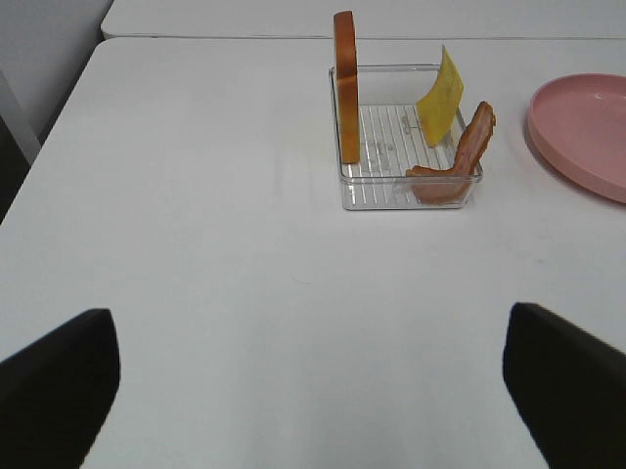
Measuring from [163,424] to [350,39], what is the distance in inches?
13.93

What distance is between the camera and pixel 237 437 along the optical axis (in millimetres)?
335

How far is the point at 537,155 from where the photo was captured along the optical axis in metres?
0.54

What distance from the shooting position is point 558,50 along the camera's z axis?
2.231 feet

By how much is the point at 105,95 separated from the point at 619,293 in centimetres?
58.6

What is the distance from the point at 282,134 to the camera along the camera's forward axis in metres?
0.55

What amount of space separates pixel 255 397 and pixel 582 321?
0.888ft

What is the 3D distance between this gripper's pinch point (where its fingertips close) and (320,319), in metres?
0.28

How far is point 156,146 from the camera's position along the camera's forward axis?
0.54 meters

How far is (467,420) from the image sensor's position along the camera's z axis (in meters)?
0.34

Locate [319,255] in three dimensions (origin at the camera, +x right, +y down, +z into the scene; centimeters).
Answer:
(0.8, 3.9, 44.0)

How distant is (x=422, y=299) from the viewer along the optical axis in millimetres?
411

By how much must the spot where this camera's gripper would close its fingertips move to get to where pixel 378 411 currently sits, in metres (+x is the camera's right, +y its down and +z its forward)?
(0.048, 0.111, 0.228)

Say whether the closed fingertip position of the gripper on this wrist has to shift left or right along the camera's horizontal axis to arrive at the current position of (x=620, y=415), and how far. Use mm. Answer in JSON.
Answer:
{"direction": "right", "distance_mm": 52}

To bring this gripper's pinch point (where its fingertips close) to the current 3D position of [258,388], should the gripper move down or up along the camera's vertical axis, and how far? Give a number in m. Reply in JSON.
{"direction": "down", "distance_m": 0.098}

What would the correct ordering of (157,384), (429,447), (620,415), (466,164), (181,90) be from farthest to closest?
(181,90) → (466,164) → (157,384) → (429,447) → (620,415)

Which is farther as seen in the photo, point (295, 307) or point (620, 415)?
point (295, 307)

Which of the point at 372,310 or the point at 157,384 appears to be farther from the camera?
the point at 372,310

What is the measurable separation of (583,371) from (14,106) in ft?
1.99

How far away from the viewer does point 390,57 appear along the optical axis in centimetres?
66.4

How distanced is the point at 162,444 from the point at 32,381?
282mm

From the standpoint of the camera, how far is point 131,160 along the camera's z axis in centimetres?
51.8

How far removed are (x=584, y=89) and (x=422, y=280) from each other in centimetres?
35.8

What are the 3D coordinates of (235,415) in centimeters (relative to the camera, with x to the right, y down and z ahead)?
(-5.4, 14.4, 34.5)

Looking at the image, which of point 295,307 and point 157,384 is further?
point 295,307

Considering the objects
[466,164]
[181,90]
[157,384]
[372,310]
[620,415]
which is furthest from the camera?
[181,90]

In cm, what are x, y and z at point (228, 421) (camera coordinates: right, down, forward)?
(-5.8, 14.7, 34.2)
